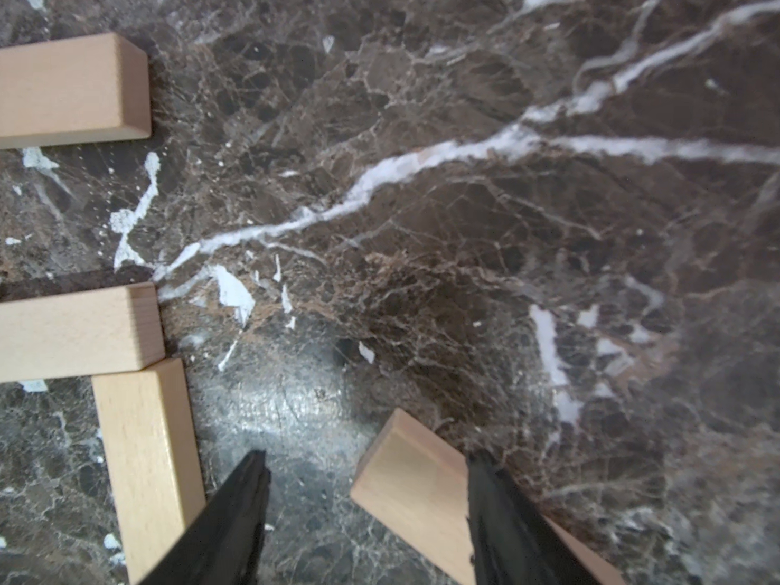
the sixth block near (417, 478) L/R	right
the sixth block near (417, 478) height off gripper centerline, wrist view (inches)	0.8 down
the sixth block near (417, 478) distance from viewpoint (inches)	4.5
